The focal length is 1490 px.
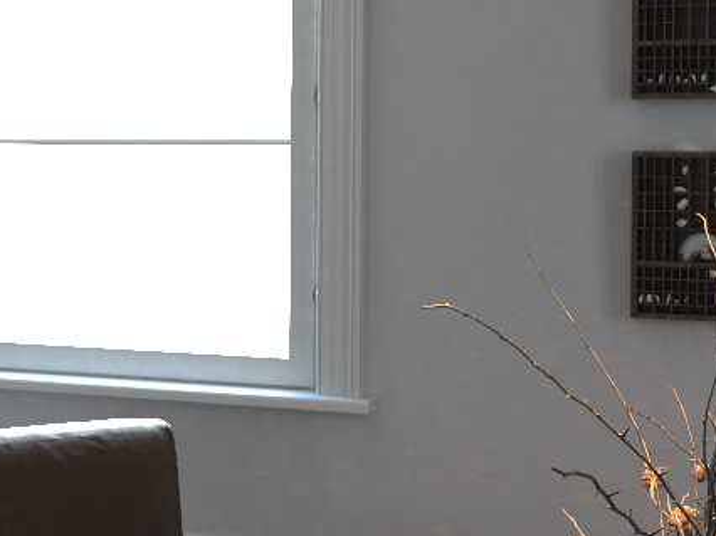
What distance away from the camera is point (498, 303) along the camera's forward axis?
12.8ft

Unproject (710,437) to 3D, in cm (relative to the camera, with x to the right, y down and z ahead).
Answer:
(87, 42, 376)

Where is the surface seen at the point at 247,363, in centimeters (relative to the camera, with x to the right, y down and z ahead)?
(-31, 27, 416)

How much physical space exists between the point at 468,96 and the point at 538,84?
0.19 m

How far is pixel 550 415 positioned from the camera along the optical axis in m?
3.88

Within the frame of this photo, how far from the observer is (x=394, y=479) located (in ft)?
13.2

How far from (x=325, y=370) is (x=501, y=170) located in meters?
0.72

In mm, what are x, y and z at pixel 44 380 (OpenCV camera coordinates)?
(-898, 322, 4249)

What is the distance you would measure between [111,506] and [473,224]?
120cm

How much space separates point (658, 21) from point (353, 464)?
1.41 metres

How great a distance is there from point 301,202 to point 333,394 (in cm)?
53

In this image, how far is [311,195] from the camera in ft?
13.4

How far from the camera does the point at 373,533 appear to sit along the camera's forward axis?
4.04m

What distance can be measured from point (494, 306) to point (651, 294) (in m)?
0.40

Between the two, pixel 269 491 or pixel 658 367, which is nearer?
pixel 658 367

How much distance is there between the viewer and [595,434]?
3844 millimetres

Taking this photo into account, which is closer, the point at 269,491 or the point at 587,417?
the point at 587,417

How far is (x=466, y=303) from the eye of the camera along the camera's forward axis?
3.92 metres

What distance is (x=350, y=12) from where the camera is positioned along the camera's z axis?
394cm

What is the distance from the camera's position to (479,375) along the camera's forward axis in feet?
12.9
